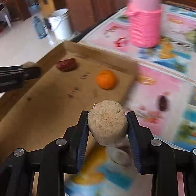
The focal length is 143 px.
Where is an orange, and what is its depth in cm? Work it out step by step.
Position in the image: (106, 79)
Endpoints: (95, 79), (116, 79)
Size in pixels = 116 − 95 = 21 px
Real size ≈ 3.7 cm
Distance from the camera = focal length × real size ÷ size in pixels = 143 × 3.7 ÷ 21 = 25.2 cm
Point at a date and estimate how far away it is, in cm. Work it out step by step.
Position in the image: (67, 65)
Endpoints: (57, 68), (78, 62)
Size in pixels = √((78 − 57)² + (68 − 62)²) = 22 px
Real size ≈ 4.8 cm
Distance from the camera = focal length × real size ÷ size in pixels = 143 × 4.8 ÷ 22 = 31.2 cm
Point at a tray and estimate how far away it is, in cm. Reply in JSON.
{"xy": [16, 122], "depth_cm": 23.3}
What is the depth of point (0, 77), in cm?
11.5
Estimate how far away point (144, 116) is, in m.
0.23
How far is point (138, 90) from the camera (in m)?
0.26
